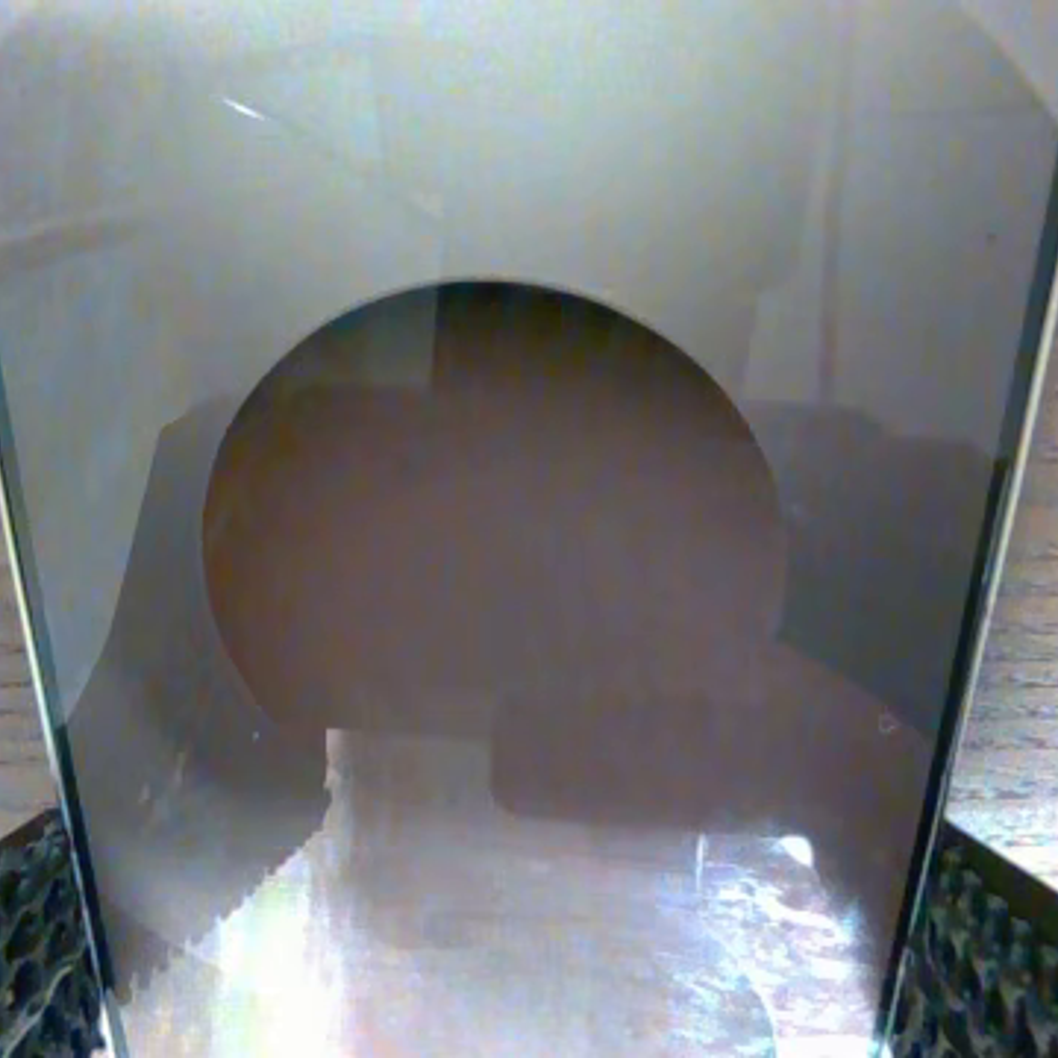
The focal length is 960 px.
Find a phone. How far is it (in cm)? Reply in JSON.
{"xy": [509, 310], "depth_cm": 7.6}
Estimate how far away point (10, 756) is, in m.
0.094
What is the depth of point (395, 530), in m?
0.083
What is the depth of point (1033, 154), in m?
0.072
